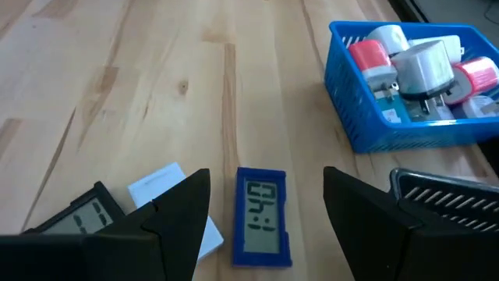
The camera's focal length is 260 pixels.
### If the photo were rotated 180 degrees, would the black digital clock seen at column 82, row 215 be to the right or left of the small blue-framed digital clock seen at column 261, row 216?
right

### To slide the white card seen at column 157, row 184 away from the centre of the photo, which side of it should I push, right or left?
right

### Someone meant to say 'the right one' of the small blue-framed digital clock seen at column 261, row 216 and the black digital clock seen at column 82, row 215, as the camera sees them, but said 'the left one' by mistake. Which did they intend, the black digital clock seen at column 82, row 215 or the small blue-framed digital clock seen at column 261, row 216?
the small blue-framed digital clock

